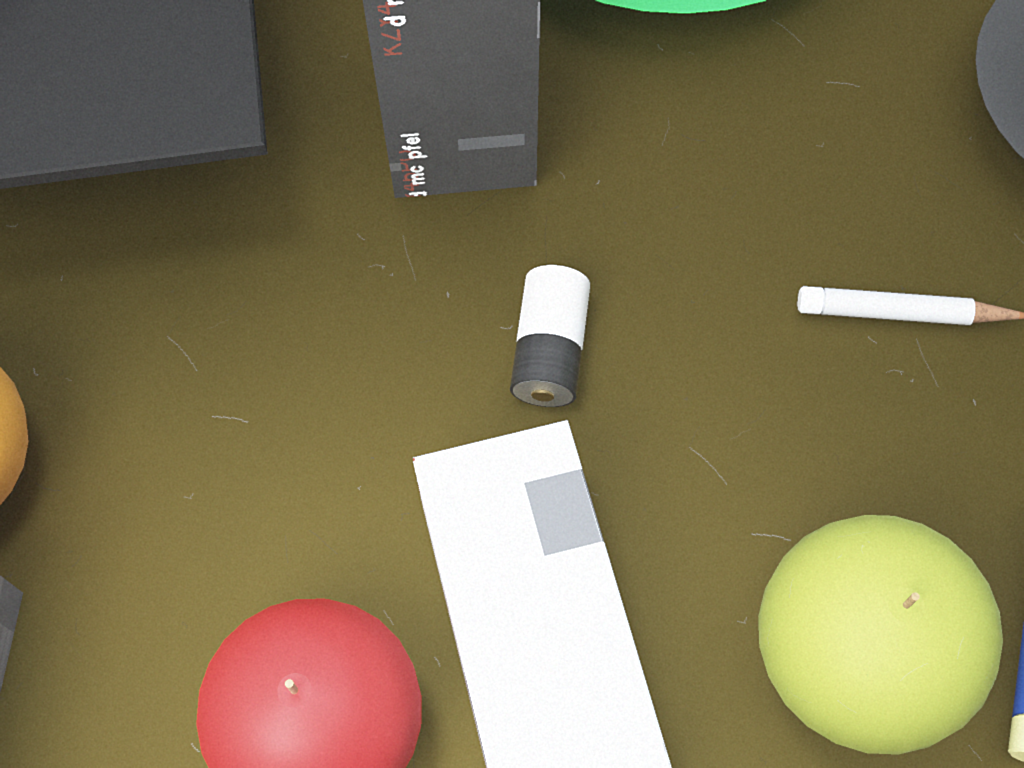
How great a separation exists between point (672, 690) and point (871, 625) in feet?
0.297

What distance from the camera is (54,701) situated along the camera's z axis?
1.546 ft

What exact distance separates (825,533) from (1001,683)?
0.322ft

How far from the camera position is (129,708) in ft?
1.543

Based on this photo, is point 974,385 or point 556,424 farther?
point 974,385

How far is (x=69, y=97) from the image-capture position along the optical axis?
484 mm

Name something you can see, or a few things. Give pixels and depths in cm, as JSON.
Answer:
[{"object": "battery", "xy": [550, 336], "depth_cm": 50.1}]

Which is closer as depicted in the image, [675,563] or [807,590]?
[807,590]

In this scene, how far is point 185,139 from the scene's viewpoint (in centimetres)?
47.6

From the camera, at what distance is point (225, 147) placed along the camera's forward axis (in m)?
0.475

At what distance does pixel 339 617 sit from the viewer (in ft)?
1.394

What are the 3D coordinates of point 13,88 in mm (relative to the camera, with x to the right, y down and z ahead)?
(-185, -110, 486)

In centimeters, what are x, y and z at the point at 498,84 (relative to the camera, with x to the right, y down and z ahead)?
(-0.5, -11.3, 49.3)

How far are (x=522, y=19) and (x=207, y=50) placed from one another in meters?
0.123

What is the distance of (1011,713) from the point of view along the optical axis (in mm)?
468

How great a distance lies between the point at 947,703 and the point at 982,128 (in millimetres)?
275

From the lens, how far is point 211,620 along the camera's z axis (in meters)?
0.483
